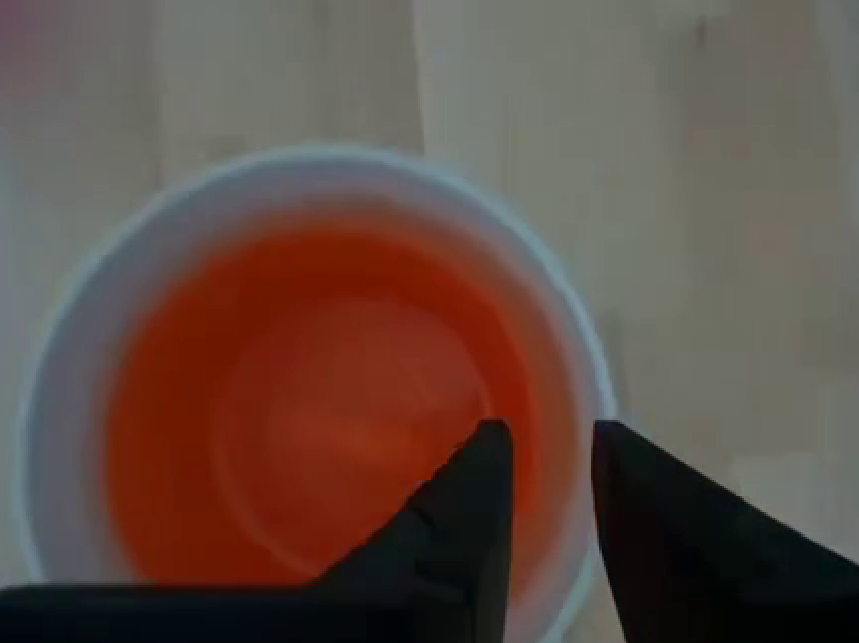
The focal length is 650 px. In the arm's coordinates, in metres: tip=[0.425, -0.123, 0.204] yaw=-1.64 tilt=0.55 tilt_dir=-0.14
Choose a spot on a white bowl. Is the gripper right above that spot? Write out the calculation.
White bowl: at (53, 368)
Spot straight below the gripper: (506, 462)
Gap right in the image ≈ -0.123 m
Gap up in the image ≈ 0.023 m
Image right, in the arm's axes = (cos(yaw), sin(yaw)) = (cos(-1.64), sin(-1.64)) = (-0.069, -0.998)
Image up, in the arm's axes = (-sin(yaw), cos(yaw)) = (0.998, -0.069)
Move = gap right × image right + gap up × image up = -0.123 × (-0.069, -0.998) + 0.023 × (0.998, -0.069) = (0.031, 0.121) m
Goal = tip + move = (0.425, -0.123) + (0.031, 0.121) = (0.456, -0.002) m
Length of the move = √(0.031² + 0.121²) = 0.125 m
Lined up (within 0.02 m)? 0.125 ≥ 0.02, so no
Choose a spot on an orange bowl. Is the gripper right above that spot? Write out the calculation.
Orange bowl: at (304, 400)
Spot straight below the gripper: (506, 462)
Gap right in the image ≈ -0.069 m
Gap up in the image ≈ 0.019 m
Image right, in the arm's axes = (cos(yaw), sin(yaw)) = (cos(-1.64), sin(-1.64)) = (-0.069, -0.998)
Image up, in the arm's axes = (-sin(yaw), cos(yaw)) = (0.998, -0.069)
Move = gap right × image right + gap up × image up = -0.069 × (-0.069, -0.998) + 0.019 × (0.998, -0.069) = (0.024, 0.068) m
Goal = tip + move = (0.425, -0.123) + (0.024, 0.068) = (0.449, -0.055) m
Length of the move = √(0.024² + 0.068²) = 0.072 m
Lined up (within 0.02 m)? 0.072 ≥ 0.02, so no
